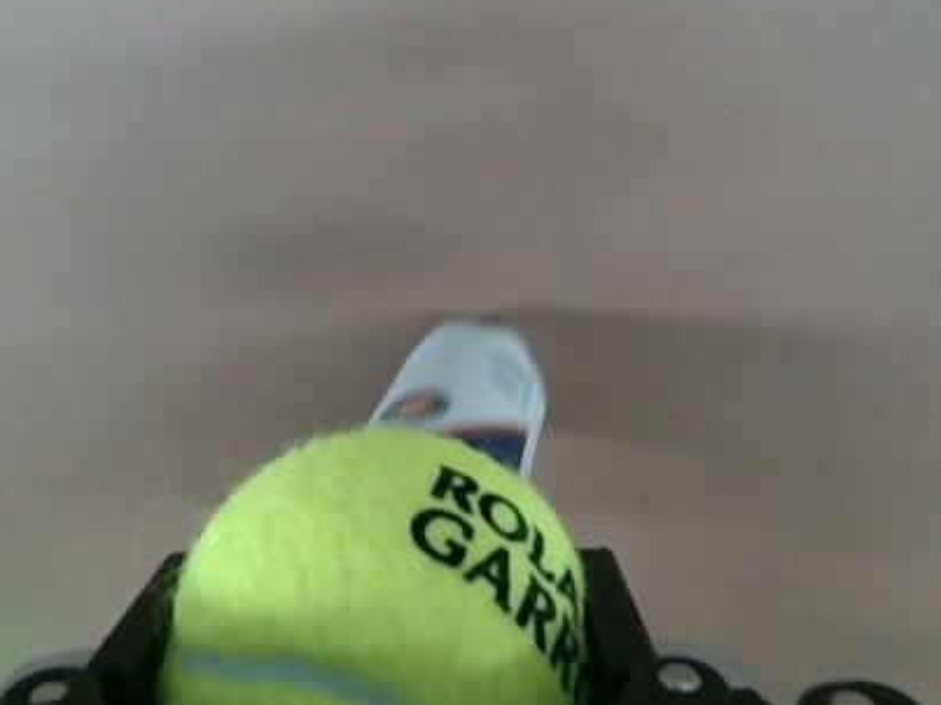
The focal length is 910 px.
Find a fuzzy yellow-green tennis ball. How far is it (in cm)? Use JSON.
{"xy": [379, 638], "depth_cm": 10.6}
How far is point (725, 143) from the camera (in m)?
0.417
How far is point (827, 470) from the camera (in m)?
0.458
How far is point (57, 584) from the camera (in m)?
0.632
